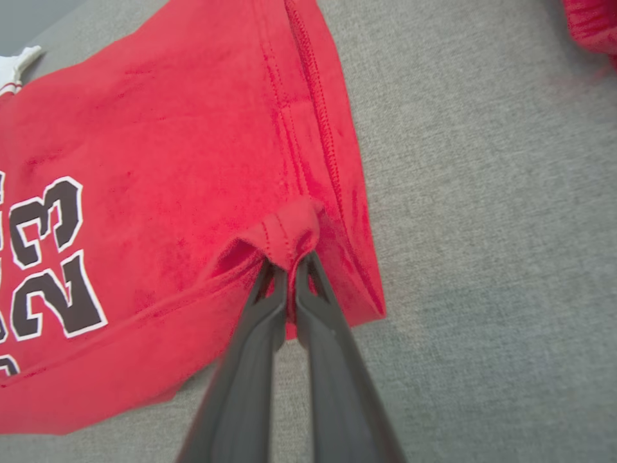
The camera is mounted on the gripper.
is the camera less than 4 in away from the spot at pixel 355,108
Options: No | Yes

No

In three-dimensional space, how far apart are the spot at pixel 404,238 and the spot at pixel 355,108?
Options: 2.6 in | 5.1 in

2.6 in

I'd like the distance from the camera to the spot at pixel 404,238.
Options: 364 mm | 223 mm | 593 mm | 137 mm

137 mm

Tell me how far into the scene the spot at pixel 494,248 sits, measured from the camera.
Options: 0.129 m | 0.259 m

0.129 m

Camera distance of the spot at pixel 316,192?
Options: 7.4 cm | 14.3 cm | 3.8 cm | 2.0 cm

14.3 cm

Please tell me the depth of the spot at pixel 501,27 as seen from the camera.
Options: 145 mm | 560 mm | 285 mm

145 mm

